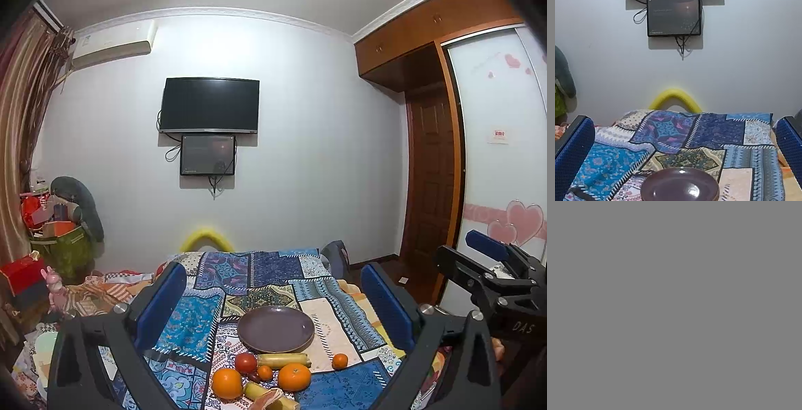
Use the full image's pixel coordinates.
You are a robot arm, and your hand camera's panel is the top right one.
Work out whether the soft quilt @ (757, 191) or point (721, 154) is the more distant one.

point (721, 154)

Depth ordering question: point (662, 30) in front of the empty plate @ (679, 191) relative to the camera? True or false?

false

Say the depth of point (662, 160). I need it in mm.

691 mm

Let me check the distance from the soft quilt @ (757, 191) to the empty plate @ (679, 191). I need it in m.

0.197 m

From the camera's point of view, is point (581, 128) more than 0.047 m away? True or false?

true

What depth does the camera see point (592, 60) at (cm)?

169.4 cm

